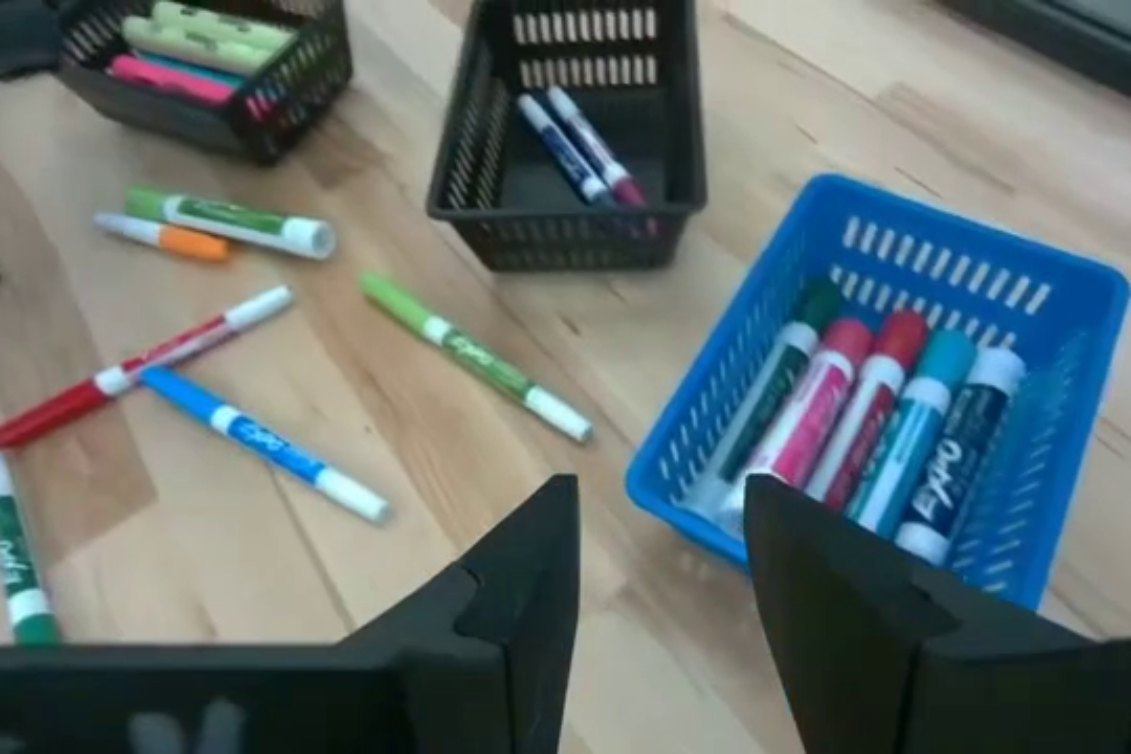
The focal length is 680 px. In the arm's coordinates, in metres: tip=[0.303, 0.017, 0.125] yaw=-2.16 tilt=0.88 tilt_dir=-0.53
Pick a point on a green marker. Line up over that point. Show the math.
Green marker: at (382, 292)
Where the gripper would land: (657, 645)
Gap right in the image ≈ -0.120 m
Gap up in the image ≈ 0.152 m
Image right, in the arm's axes = (cos(yaw), sin(yaw)) = (cos(-2.16), sin(-2.16)) = (-0.556, -0.831)
Image up, in the arm's axes = (-sin(yaw), cos(yaw)) = (0.831, -0.556)
Move = gap right × image right + gap up × image up = -0.120 × (-0.556, -0.831) + 0.152 × (0.831, -0.556) = (0.193, 0.015) m
Goal = tip + move = (0.303, 0.017) + (0.193, 0.015) = (0.496, 0.032) m
Length of the move = √(0.193² + 0.015²) = 0.194 m
Lined up to begin with (within 0.02 m)? 0.194 ≥ 0.02, so no
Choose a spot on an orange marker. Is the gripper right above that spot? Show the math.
Orange marker: at (172, 239)
Where the gripper would land: (657, 645)
Gap right in the image ≈ -0.235 m
Gap up in the image ≈ 0.191 m
Image right, in the arm's axes = (cos(yaw), sin(yaw)) = (cos(-2.16), sin(-2.16)) = (-0.556, -0.831)
Image up, in the arm's axes = (-sin(yaw), cos(yaw)) = (0.831, -0.556)
Move = gap right × image right + gap up × image up = -0.235 × (-0.556, -0.831) + 0.191 × (0.831, -0.556) = (0.289, 0.089) m
Goal = tip + move = (0.303, 0.017) + (0.289, 0.089) = (0.592, 0.106) m
Length of the move = √(0.289² + 0.089²) = 0.302 m
Lined up (within 0.02 m)? 0.302 ≥ 0.02, so no
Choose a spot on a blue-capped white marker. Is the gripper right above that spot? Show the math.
Blue-capped white marker: at (197, 401)
Where the gripper would land: (657, 645)
Gap right in the image ≈ -0.192 m
Gap up in the image ≈ 0.098 m
Image right, in the arm's axes = (cos(yaw), sin(yaw)) = (cos(-2.16), sin(-2.16)) = (-0.556, -0.831)
Image up, in the arm's axes = (-sin(yaw), cos(yaw)) = (0.831, -0.556)
Move = gap right × image right + gap up × image up = -0.192 × (-0.556, -0.831) + 0.098 × (0.831, -0.556) = (0.188, 0.105) m
Goal = tip + move = (0.303, 0.017) + (0.188, 0.105) = (0.491, 0.122) m
Length of the move = √(0.188² + 0.105²) = 0.215 m
Lined up (within 0.02 m)? 0.215 ≥ 0.02, so no
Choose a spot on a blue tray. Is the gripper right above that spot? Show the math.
Blue tray: at (998, 285)
Where the gripper would land: (657, 645)
Gap right in the image ≈ 0.129 m
Gap up in the image ≈ 0.118 m
Image right, in the arm's axes = (cos(yaw), sin(yaw)) = (cos(-2.16), sin(-2.16)) = (-0.556, -0.831)
Image up, in the arm's axes = (-sin(yaw), cos(yaw)) = (0.831, -0.556)
Move = gap right × image right + gap up × image up = 0.129 × (-0.556, -0.831) + 0.118 × (0.831, -0.556) = (0.026, -0.173) m
Goal = tip + move = (0.303, 0.017) + (0.026, -0.173) = (0.329, -0.156) m
Length of the move = √(0.026² + (-0.173)²) = 0.175 m
Lined up (within 0.02 m)? 0.175 ≥ 0.02, so no
